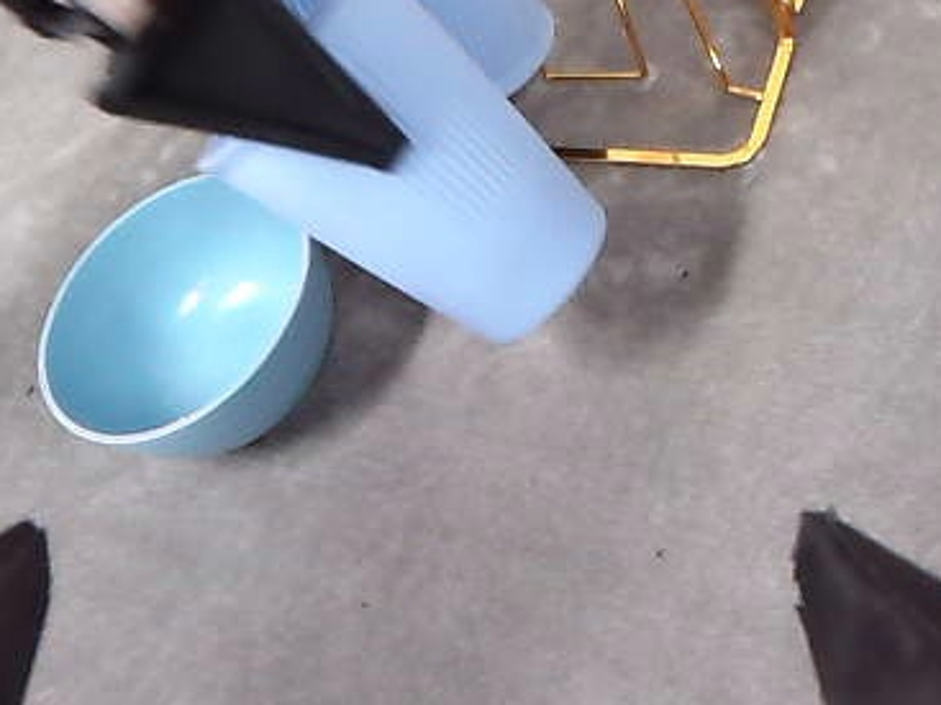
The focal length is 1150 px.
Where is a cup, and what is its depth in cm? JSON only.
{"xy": [480, 224], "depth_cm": 31.1}
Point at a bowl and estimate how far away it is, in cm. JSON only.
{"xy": [183, 339], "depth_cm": 48.0}
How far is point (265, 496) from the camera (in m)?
0.437
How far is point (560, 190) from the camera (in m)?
0.330
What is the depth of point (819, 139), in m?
0.417
